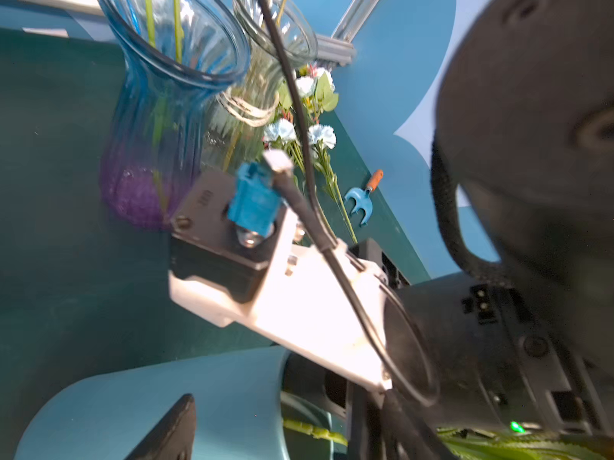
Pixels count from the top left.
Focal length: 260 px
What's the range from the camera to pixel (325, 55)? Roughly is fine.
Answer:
It's about 630mm away.
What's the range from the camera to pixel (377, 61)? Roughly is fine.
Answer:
It's about 631mm away.
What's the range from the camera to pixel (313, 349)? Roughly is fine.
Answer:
It's about 84mm away.
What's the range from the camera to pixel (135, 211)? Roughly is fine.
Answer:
It's about 285mm away.
